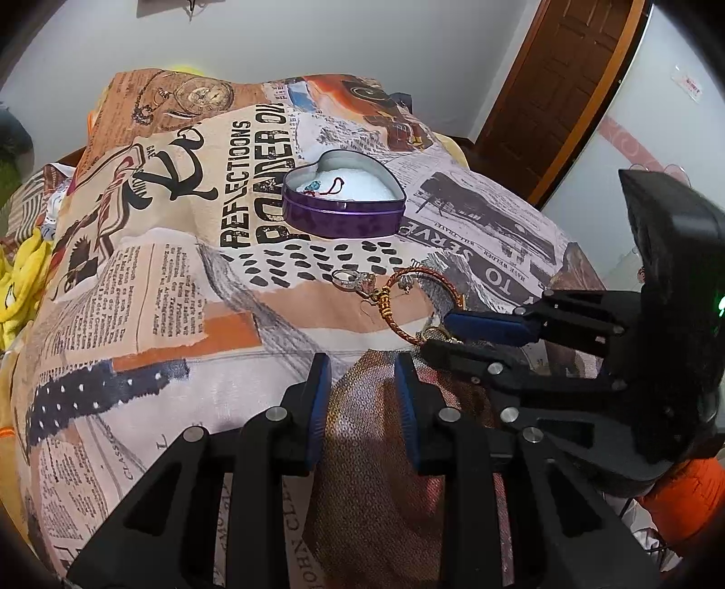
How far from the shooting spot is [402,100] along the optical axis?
1217 millimetres

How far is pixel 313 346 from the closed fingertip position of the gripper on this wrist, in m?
0.025

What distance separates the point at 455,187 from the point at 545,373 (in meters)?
0.229

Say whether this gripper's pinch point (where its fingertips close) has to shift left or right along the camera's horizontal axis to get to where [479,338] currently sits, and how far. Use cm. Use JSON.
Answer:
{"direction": "right", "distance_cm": 7.0}

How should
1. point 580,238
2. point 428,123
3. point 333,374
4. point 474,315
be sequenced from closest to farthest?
point 333,374 < point 474,315 < point 580,238 < point 428,123

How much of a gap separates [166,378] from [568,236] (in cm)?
45.2

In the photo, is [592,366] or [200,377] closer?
[200,377]

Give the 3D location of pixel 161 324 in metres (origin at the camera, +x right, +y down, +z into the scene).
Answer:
(-0.096, 0.015, 0.106)

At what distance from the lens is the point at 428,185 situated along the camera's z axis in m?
0.289

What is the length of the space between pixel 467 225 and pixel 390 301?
128 millimetres

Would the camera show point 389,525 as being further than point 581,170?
No

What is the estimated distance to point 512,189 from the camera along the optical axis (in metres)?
1.756

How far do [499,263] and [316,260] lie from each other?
0.510 feet

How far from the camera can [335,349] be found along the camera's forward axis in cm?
13.8

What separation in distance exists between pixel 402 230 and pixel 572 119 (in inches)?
73.93

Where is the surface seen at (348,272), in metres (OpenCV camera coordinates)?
(-0.011, -0.014, 0.196)

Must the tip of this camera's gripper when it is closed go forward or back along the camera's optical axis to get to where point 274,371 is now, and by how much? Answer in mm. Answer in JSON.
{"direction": "back", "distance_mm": 18}

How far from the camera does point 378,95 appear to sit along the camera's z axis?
1.995 feet

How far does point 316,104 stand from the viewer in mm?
516

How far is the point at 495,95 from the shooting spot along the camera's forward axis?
1.554m

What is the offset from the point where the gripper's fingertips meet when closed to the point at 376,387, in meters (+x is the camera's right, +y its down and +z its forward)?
(0.007, 0.014, 0.004)

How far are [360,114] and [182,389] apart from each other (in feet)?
2.011

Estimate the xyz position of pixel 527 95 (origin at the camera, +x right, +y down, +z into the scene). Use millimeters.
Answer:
(1149, -1372, 1327)

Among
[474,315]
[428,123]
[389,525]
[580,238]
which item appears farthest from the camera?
[428,123]

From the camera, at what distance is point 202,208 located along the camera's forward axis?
195 millimetres

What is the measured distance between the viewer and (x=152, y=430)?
8.1cm

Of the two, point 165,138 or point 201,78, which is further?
point 201,78
